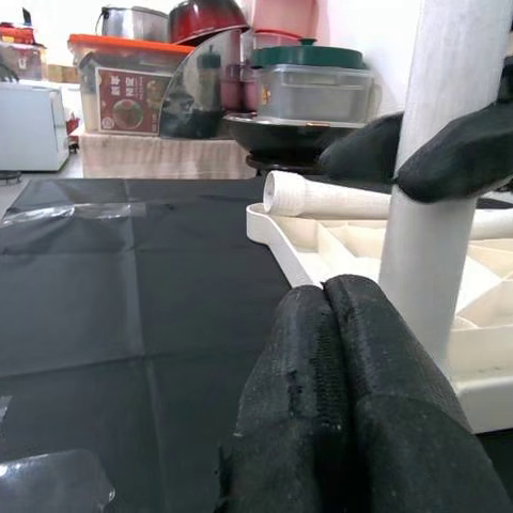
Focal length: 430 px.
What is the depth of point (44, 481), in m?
0.194
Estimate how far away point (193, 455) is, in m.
0.214
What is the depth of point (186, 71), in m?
1.223
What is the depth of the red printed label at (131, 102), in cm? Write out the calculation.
True size ≈ 15.8 cm
Edges: (98, 99), (160, 105)
Size in pixels = sqrt((160 - 98)^2 + (105 - 99)^2) = 62 px
Depth = focal length * true size / size in pixels = 430 * 15.8 / 62 = 109.6 cm
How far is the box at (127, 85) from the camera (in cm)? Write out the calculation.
True size ≈ 23.6 cm
Edges: (124, 132), (131, 39)
Size in pixels = sqrt((131 - 124)^2 + (132 - 39)^2) = 93 px
Depth = focal length * true size / size in pixels = 430 * 23.6 / 93 = 109.1 cm
